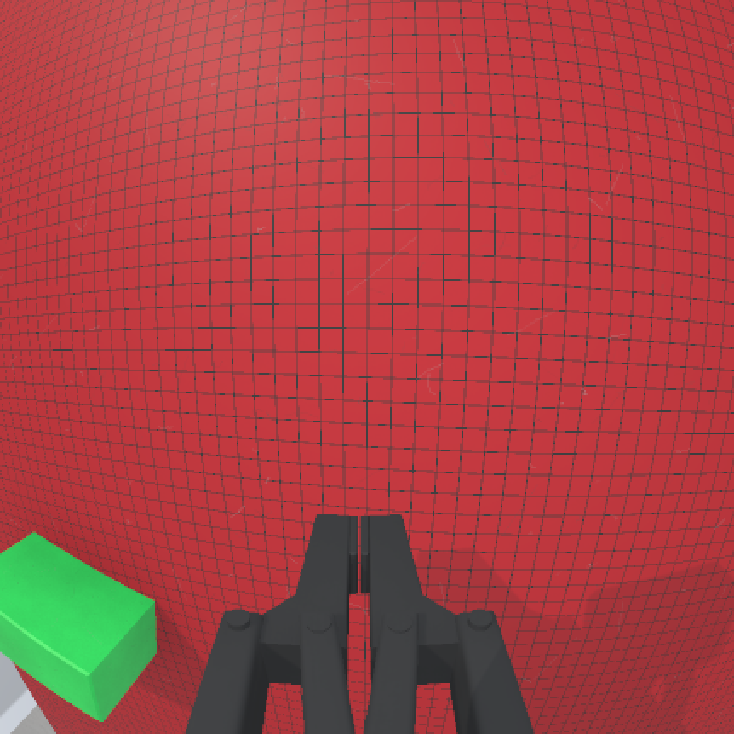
From this vantage point, how far off is the block in cm?
Answer: ~14.8 cm
How far must the jaws travel forward to reach the level of point (460,528) in cm?
Answer: ~3.3 cm
tool tip to point (58,607), in tool frame
(Unit: cm)
Answer: left: 14.0 cm; down: 7.3 cm; forward: 2.1 cm
I need to line up with the block. How far sideways in cm?
Answer: left: 13.3 cm
